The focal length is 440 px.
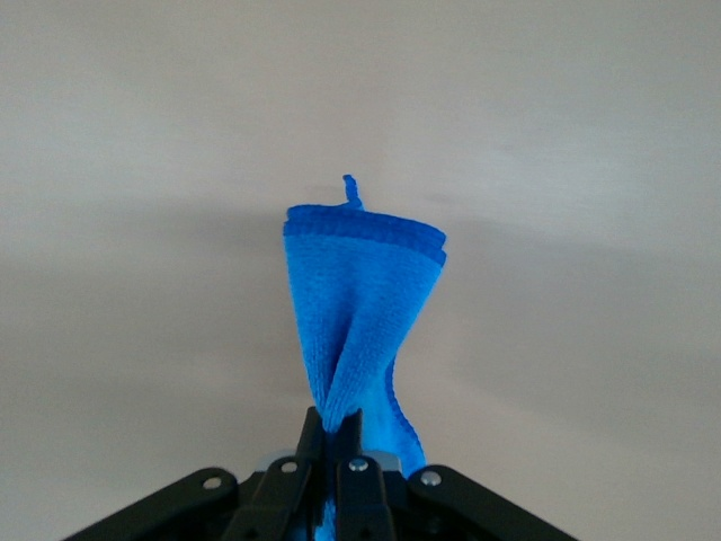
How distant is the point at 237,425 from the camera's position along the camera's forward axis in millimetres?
412

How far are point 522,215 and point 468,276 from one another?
0.212ft

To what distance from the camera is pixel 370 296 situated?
16.0 centimetres

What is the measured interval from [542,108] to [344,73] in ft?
0.52

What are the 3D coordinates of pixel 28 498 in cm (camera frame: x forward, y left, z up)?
(45.7, 35.3, -23.9)

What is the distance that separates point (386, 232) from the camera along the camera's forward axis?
16.6cm

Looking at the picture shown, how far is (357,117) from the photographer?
1.169 feet

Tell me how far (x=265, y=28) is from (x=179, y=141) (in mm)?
121

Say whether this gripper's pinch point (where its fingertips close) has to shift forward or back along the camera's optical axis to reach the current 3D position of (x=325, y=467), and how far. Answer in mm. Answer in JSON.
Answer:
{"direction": "back", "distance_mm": 33}

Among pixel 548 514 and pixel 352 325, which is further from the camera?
pixel 548 514

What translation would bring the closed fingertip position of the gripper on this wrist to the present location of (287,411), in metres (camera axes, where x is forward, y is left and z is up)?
(0.235, 0.058, -0.068)

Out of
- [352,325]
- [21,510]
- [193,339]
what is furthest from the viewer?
[21,510]

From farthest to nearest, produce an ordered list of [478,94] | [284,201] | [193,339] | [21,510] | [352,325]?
[21,510], [193,339], [284,201], [478,94], [352,325]

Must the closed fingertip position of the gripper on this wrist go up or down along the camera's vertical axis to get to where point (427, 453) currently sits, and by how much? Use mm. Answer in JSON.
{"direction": "down", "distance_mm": 102}

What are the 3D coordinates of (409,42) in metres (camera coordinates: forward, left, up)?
(0.342, -0.036, 0.182)

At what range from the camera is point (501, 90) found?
337 mm

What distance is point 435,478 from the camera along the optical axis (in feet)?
0.35

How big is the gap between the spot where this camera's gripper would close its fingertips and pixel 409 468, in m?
0.04

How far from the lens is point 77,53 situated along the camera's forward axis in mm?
385

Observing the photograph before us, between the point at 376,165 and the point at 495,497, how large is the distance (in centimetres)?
29.5

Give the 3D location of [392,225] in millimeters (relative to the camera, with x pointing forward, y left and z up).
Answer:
(167, -11, 18)

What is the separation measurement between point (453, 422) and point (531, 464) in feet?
0.25

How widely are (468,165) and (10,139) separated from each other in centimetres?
40.8

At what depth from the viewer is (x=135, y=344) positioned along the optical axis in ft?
1.36

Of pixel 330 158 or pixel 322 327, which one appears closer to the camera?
pixel 322 327

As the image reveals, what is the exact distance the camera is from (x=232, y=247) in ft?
1.27

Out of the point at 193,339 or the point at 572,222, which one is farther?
the point at 193,339
